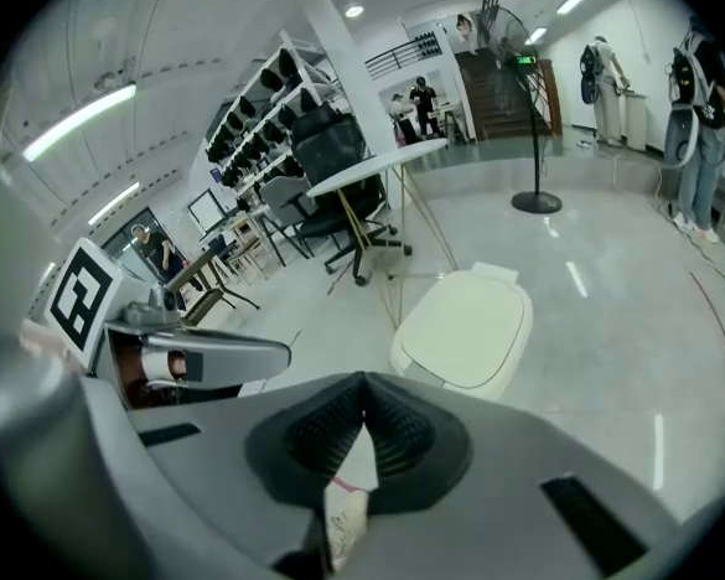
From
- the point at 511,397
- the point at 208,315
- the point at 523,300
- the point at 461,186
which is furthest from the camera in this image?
the point at 208,315

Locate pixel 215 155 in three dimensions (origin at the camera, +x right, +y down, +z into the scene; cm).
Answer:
(-198.6, -175.3, 175.3)

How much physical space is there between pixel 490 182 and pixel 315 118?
1.65 meters

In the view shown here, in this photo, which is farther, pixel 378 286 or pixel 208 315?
pixel 208 315

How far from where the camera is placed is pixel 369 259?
1374 millimetres

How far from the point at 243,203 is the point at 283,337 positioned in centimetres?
227.8

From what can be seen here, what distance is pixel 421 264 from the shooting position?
111.0 cm

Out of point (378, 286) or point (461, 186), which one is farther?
point (461, 186)

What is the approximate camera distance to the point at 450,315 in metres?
0.34

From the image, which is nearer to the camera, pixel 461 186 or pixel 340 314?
pixel 340 314

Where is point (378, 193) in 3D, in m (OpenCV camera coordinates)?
(0.089, -0.544, 0.974)

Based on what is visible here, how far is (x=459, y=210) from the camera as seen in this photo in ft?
4.67

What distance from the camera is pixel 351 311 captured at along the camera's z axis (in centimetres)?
106.5

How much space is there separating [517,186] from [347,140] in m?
1.61

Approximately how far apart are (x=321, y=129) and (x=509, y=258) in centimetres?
146.3

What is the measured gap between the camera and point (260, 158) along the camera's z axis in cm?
168.7

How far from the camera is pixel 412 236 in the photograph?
4.583 feet

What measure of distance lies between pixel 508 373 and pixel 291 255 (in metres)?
2.25

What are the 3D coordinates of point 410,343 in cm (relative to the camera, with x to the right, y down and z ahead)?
(8.8, 9.9, 32.9)

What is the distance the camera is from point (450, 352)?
287 millimetres

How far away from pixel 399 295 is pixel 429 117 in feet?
13.10

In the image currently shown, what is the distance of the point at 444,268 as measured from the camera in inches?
39.79

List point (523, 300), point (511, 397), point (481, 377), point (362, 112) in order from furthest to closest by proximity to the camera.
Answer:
point (362, 112), point (511, 397), point (523, 300), point (481, 377)
